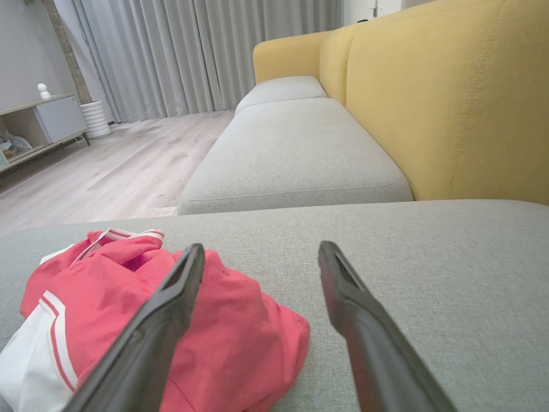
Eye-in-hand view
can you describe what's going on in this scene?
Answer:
it's a living room with a grey sofa that has a yellow backrest, and a crumpled red and white piece of clothing is lying on the seat. behind it there's a light wooden floor, grey curtains and a low cabinet off to the left. the two dark gripper fingers are open in the foreground.
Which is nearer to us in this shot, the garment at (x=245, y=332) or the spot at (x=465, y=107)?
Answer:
the garment at (x=245, y=332)
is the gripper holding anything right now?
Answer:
no, nothing between its fingers
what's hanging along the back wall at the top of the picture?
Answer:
those are long grey curtains.
